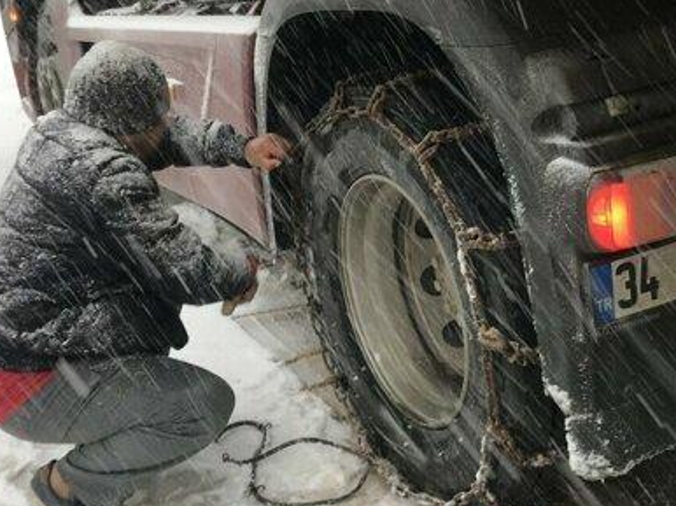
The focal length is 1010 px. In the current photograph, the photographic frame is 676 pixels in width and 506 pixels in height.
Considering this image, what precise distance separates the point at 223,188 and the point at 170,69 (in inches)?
20.0

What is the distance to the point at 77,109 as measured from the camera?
8.85ft

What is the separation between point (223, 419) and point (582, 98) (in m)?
1.42

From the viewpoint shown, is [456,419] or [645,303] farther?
[456,419]

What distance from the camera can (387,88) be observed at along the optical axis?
2.44m

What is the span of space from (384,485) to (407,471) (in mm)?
87

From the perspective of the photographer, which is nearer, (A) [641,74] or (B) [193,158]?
(A) [641,74]

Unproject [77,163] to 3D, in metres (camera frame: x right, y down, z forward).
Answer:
(-0.65, -0.23, 2.58)

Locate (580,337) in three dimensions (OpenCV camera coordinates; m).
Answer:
(0.47, 0.16, 1.97)

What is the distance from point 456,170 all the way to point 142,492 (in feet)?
4.59

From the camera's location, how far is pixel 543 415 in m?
2.25

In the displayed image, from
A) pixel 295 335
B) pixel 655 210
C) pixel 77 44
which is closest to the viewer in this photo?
pixel 655 210

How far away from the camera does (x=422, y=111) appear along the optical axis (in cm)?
237

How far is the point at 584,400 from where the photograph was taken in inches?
78.7

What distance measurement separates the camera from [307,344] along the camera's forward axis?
12.2 feet

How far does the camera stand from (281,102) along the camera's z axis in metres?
3.00

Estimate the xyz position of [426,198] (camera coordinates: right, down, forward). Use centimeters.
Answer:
(20, -12, 230)

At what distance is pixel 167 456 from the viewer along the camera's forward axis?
2.75 m

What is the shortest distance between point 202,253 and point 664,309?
46.4 inches

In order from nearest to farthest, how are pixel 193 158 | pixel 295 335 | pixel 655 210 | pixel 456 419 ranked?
pixel 655 210 → pixel 456 419 → pixel 193 158 → pixel 295 335

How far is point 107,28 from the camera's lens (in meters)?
4.35

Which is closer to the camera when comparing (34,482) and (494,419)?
(494,419)

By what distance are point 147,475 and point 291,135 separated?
105cm
